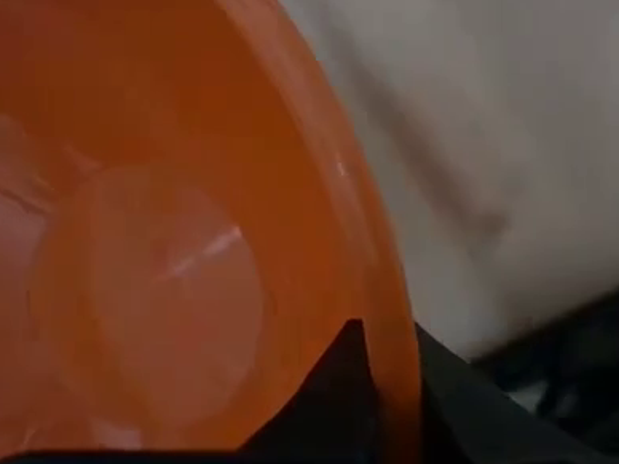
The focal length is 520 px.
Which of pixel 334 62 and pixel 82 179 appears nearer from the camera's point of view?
pixel 82 179

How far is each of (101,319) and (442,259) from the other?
6.90 inches

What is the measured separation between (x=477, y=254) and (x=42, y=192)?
202mm

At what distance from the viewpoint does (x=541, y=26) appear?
9.25 inches

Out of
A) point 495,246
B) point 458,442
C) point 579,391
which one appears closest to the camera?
point 458,442

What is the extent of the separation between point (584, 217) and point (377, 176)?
10.5cm

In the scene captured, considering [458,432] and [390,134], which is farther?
[390,134]

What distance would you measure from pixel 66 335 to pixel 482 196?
197 mm

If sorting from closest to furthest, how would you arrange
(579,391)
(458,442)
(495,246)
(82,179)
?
(458,442) < (82,179) < (579,391) < (495,246)

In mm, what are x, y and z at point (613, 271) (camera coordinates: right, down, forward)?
(151, 20, 248)

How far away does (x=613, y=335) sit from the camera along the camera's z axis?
0.679ft

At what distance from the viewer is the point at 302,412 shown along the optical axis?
65mm

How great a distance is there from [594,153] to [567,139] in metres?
0.014

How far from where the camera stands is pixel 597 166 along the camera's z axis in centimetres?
24.0

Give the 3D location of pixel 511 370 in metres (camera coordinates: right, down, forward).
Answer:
(0.107, 0.073, 0.265)

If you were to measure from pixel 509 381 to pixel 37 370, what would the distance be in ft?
0.715

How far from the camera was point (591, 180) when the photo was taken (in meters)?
0.242

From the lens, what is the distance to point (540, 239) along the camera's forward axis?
0.256 meters

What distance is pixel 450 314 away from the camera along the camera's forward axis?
28.0 centimetres

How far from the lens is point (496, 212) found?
0.260 m

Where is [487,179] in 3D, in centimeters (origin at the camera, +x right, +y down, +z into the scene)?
(9.0, -2.6, 25.8)

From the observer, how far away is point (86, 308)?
0.555 ft

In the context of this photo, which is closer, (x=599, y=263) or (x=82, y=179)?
(x=82, y=179)
